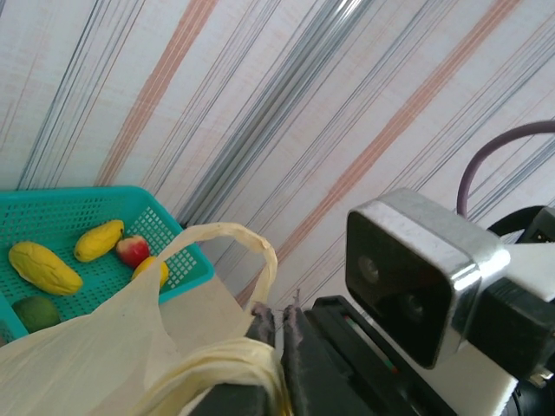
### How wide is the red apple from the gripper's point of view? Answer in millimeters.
Just about 58 millimeters.

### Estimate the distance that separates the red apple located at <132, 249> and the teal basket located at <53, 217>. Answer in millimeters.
About 147 millimeters.

